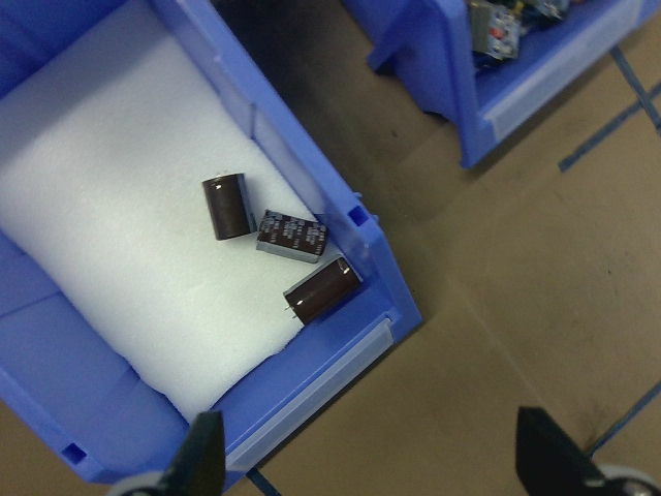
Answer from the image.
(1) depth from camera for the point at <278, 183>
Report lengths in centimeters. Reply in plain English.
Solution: The point at <278, 183> has a depth from the camera of 35.2 centimeters.
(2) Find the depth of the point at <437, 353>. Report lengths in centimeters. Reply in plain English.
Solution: The point at <437, 353> lies at roughly 41.8 centimeters from the camera.
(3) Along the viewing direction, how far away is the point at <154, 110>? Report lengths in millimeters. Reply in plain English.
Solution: The point at <154, 110> has a depth from the camera of 337 millimeters.
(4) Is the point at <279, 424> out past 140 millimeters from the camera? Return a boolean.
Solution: true
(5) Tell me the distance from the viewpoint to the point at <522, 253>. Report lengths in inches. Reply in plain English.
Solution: Relative to the camera, the point at <522, 253> sits at a depth of 16.6 inches.
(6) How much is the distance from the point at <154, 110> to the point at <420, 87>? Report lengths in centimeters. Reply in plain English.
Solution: The point at <154, 110> and the point at <420, 87> are 19.5 centimeters apart.
